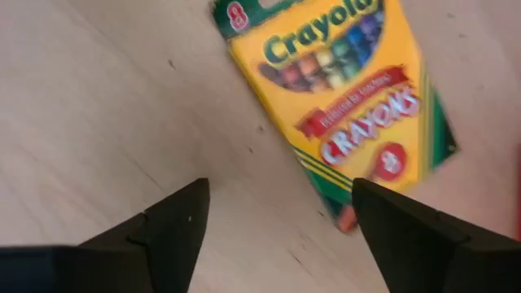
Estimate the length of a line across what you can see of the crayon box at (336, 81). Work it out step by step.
Actual size ≈ 7.6 cm
Edges: (273, 121), (412, 35)
Size in pixels = √((412 − 273)² + (121 − 35)²) = 163 px
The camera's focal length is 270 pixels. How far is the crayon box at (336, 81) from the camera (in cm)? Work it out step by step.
Distance = focal length × actual size ÷ size in pixels = 270 × 7.6 ÷ 163 = 12.6 cm
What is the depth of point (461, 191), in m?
0.142
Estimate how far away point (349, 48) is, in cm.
11.5
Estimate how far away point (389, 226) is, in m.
0.082
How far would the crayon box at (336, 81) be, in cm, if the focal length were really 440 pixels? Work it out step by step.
Distance = focal length × actual size ÷ size in pixels = 440 × 7.6 ÷ 163 = 20.5 cm
